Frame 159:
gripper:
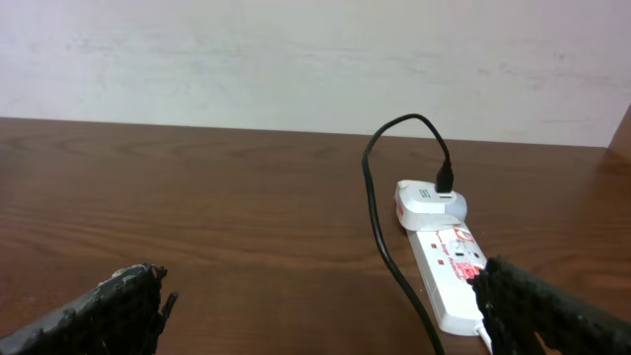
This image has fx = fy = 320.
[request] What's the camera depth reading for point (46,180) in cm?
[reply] About 44.5 cm
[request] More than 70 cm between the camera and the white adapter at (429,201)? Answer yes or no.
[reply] No
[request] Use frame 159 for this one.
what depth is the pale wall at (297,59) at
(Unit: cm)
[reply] About 55.9 cm
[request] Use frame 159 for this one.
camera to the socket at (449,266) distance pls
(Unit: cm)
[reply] About 29.9 cm
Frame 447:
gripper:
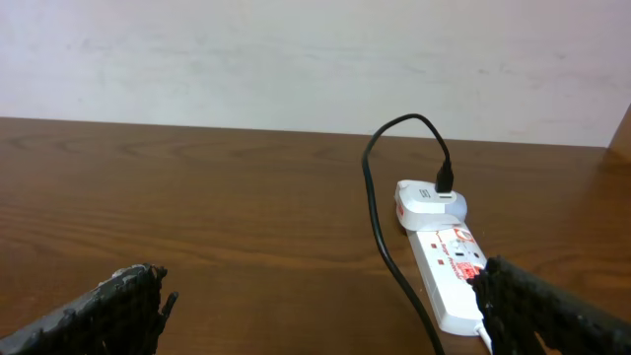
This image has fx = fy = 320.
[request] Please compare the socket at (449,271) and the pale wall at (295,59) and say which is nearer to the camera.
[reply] The socket
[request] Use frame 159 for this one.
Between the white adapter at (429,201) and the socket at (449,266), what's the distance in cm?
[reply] About 6.9 cm
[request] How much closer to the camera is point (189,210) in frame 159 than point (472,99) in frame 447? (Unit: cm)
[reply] 18.6 cm
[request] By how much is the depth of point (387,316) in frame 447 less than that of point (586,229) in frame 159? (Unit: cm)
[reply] 11.6 cm
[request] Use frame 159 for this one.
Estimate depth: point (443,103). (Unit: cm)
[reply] About 59.1 cm
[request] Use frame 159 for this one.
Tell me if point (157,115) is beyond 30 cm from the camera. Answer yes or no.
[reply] Yes
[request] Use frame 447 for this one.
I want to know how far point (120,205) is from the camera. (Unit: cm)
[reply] About 40.2 cm
